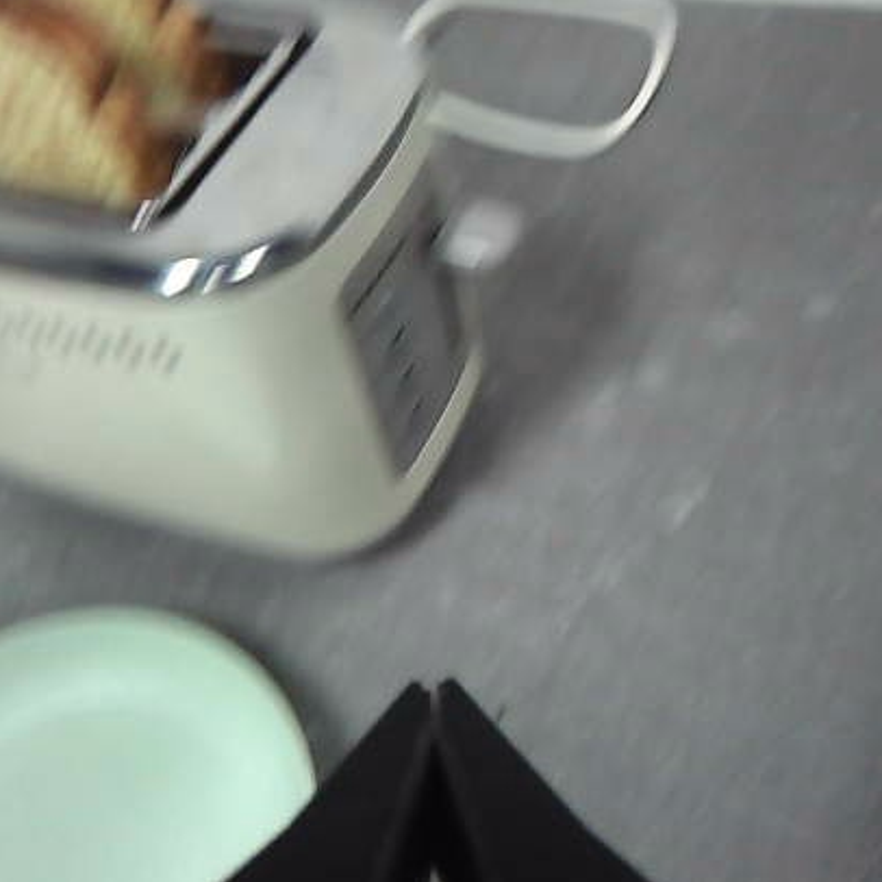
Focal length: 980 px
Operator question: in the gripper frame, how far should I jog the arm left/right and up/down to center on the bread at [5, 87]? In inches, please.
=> The in-plane displacement from the gripper axis to the bread at [5, 87] amounts to 5.2 in to the left and 2.9 in up.
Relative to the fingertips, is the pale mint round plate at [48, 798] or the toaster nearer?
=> The toaster, it's closer.
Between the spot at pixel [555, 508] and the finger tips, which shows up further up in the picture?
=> The spot at pixel [555, 508] is further up in the picture.
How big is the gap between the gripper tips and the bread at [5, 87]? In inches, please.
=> It's 10.6 in.
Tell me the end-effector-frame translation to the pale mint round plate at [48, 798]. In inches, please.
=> The gripper should go 5.8 in to the left, 7.1 in down and 8.0 in forward.
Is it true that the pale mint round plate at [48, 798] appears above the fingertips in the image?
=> No.
